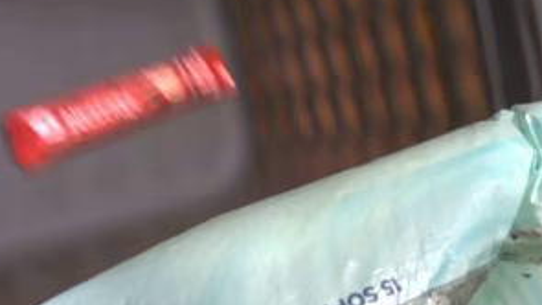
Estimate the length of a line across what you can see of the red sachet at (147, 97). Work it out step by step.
True size ≈ 15.1 cm
Edge pixels: (10, 144), (227, 70)
Size in pixels = √((227 − 10)² + (144 − 70)²) = 229 px
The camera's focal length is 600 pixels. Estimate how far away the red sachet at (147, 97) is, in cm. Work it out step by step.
Distance = focal length × true size / size in pixels = 600 × 15.1 / 229 = 39.6 cm
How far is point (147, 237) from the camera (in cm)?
39.8
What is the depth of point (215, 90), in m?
0.43
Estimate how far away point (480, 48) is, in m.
0.29
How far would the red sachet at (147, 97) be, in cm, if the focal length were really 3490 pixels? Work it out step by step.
Distance = focal length × true size / size in pixels = 3490 × 15.1 / 229 = 230.1 cm
